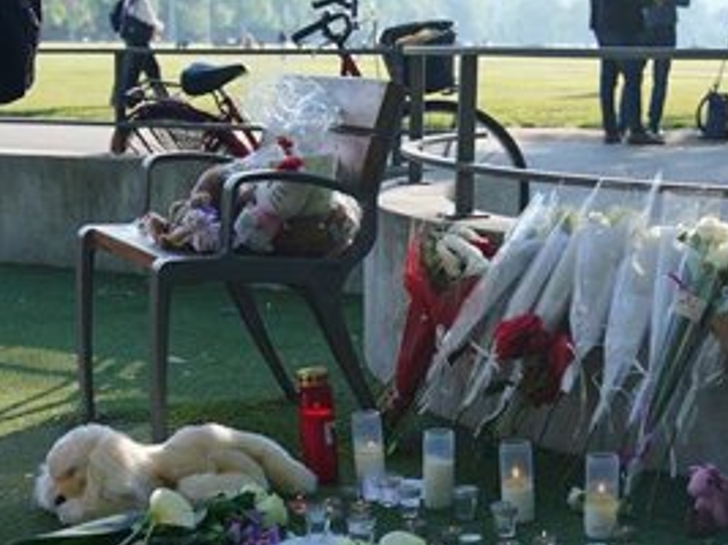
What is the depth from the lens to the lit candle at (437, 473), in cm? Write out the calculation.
Edge pixels: (439, 427), (439, 510)
Real size across the line of sight ≈ 22.5 cm
Apparent size = 510 − 427 = 83 px
Focal length ≈ 1660 px
Distance = focal length × real size / apparent size = 1660 × 22.5 / 83 = 450.0 cm
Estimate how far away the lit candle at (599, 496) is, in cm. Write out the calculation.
Edge pixels: (601, 452), (601, 541)
Real size across the line of sight ≈ 22.8 cm
Apparent size = 541 − 452 = 89 px
Distance = focal length × real size / apparent size = 1660 × 22.8 / 89 = 425.3 cm
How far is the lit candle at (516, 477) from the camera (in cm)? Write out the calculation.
Edge pixels: (516, 440), (519, 523)
Real size across the line of sight ≈ 21.9 cm
Apparent size = √((519 − 516)² + (523 − 440)²) = 83 px
Distance = focal length × real size / apparent size = 1660 × 21.9 / 83 = 438.0 cm
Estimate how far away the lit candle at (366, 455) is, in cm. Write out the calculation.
Edge pixels: (365, 409), (373, 499)
Real size across the line of sight ≈ 25.1 cm
Apparent size = √((373 − 365)² + (499 − 409)²) = 90 px
Distance = focal length × real size / apparent size = 1660 × 25.1 / 90 = 463.0 cm
